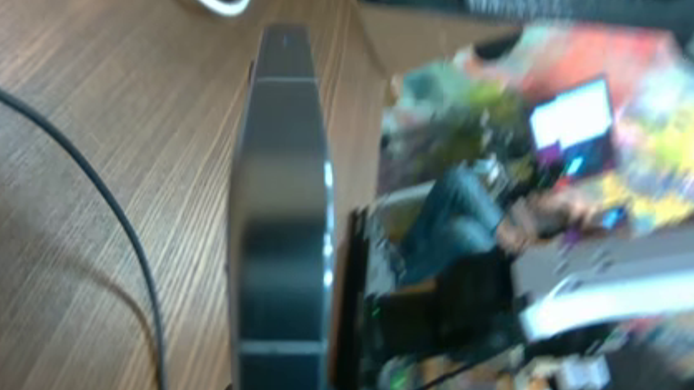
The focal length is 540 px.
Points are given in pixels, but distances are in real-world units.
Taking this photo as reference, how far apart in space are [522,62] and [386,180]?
29.23 inches

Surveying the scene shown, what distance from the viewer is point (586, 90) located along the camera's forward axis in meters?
2.26

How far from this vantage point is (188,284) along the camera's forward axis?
321mm

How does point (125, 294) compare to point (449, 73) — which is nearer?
point (125, 294)

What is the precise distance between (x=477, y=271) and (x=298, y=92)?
17.25 inches

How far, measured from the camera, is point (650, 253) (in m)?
0.43

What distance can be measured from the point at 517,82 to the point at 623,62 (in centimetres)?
39.7

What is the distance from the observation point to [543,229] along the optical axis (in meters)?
2.23

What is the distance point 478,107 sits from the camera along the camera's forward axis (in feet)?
7.90

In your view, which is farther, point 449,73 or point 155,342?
point 449,73

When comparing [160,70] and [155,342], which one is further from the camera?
[160,70]

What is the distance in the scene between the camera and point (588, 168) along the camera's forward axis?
2373 millimetres

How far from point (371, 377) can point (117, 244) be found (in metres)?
0.28

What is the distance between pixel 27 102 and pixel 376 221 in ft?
1.45

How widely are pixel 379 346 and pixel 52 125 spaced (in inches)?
13.83

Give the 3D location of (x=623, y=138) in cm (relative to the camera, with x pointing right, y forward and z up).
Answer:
(114.6, 240.2, 23.2)

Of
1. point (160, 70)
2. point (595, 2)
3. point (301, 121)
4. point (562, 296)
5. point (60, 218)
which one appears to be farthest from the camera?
point (562, 296)

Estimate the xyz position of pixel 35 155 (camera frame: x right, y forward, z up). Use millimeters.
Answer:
(-147, 240, 19)

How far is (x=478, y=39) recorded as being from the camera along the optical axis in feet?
2.88

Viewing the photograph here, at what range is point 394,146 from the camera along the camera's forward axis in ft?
8.17

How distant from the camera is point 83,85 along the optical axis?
11.04 inches

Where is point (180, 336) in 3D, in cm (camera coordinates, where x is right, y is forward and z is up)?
(-9.8, 30.3, -8.3)

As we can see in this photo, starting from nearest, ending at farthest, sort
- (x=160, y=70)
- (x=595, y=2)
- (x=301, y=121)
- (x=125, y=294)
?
(x=301, y=121)
(x=595, y=2)
(x=125, y=294)
(x=160, y=70)
